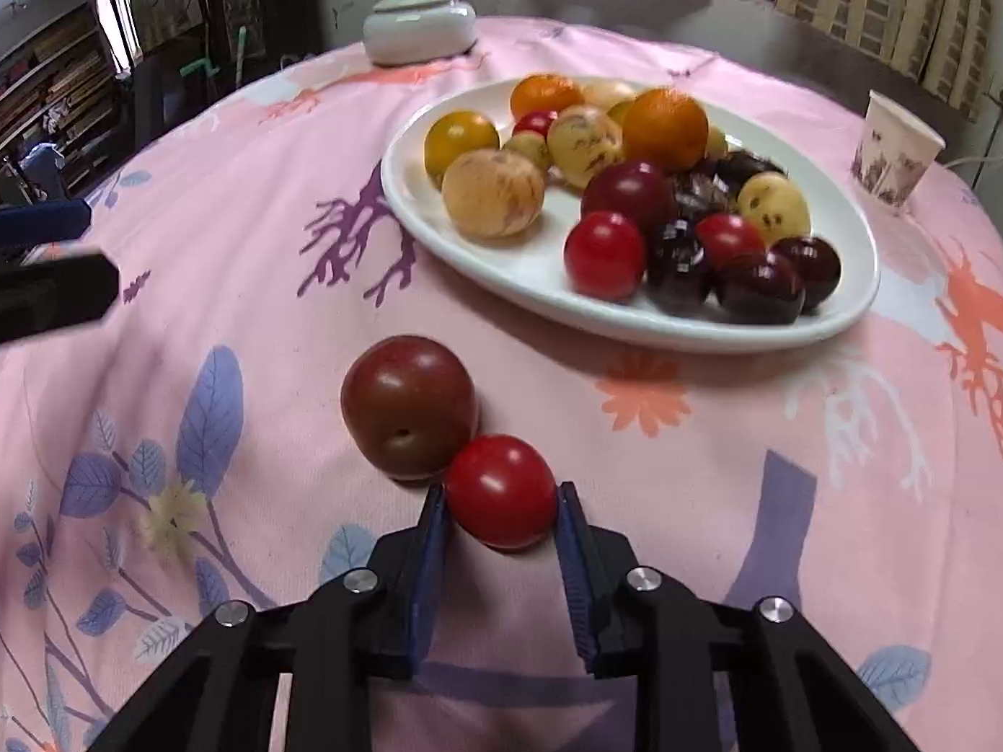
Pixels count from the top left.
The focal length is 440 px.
**Question:** As the camera sees it, on which side, left or right, is the red tomato seen at (500, 484) free to be touched without a sideways swipe also catching the dark cherry seen at (812, 257)?
**Answer:** Left

**Question:** Using only one horizontal arrow key, which one, right or left, walks a crosshair from the red tomato seen at (500, 484) onto the dark cherry seen at (812, 257)?
**Answer:** Right

